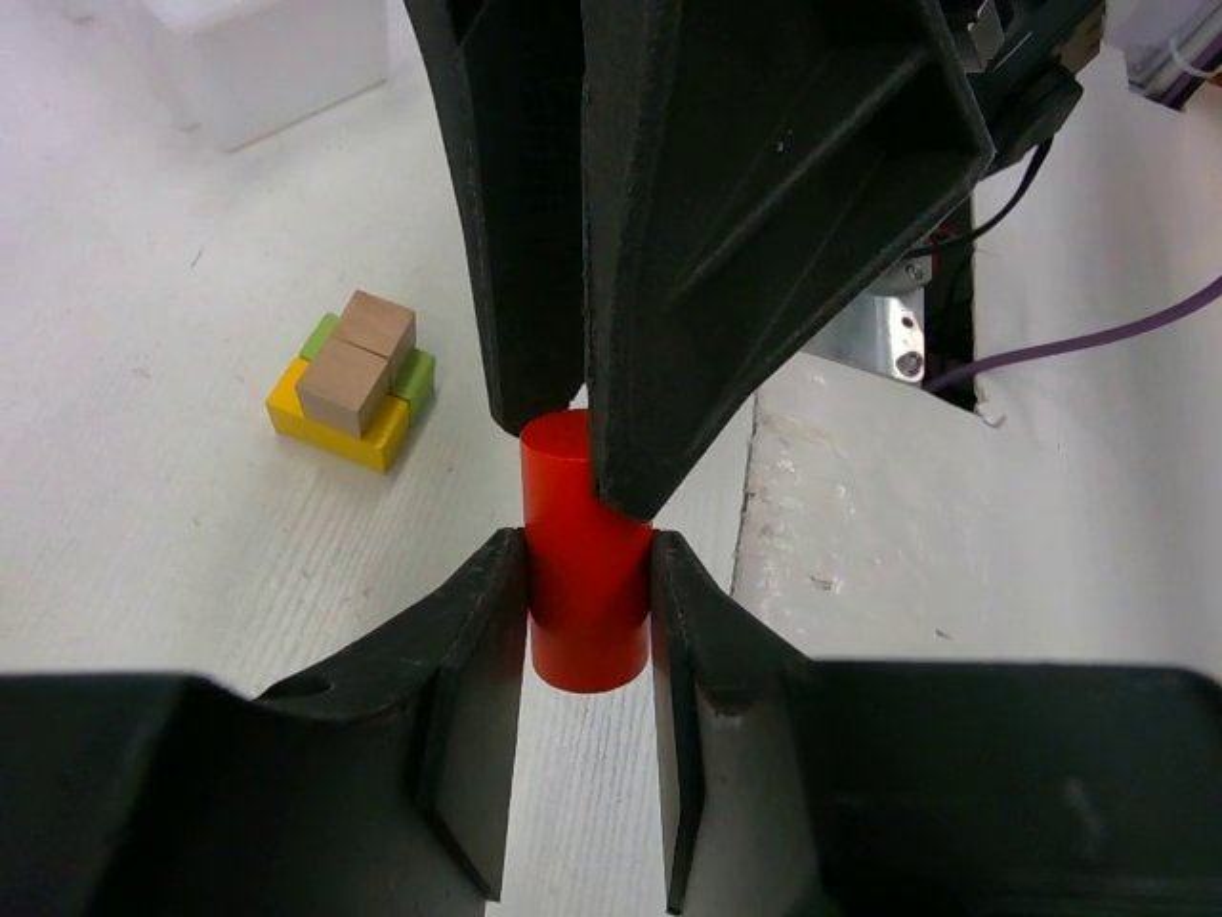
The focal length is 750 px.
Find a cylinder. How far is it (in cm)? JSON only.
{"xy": [587, 553], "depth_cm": 13.5}
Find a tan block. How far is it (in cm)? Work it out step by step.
Location: (379, 325)
Edge pixels: (345, 310), (411, 349)
Apparent size = √((411 − 345)² + (349 − 310)²) = 77 px
Real size ≈ 2.9 cm
Depth = focal length × real size / apparent size = 750 × 2.9 / 77 = 28.2 cm
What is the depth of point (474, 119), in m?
0.13
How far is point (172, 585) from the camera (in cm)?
29.0
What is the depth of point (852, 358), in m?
0.41
